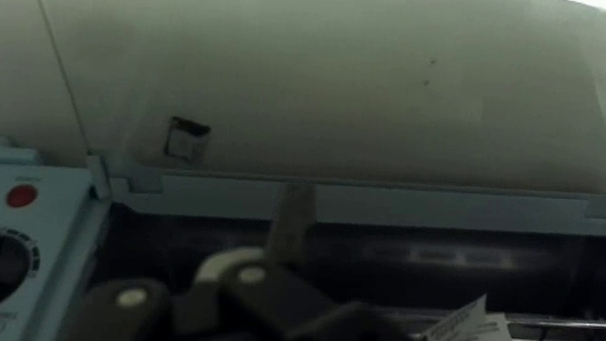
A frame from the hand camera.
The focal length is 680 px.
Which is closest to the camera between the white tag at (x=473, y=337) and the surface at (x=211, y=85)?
the white tag at (x=473, y=337)
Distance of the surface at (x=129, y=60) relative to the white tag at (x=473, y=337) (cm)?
around 18.7 centimeters
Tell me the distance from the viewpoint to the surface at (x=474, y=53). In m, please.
around 0.287 meters
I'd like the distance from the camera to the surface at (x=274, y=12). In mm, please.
around 283 millimeters
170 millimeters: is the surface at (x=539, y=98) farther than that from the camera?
yes
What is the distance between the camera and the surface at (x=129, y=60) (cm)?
around 30.9 centimeters
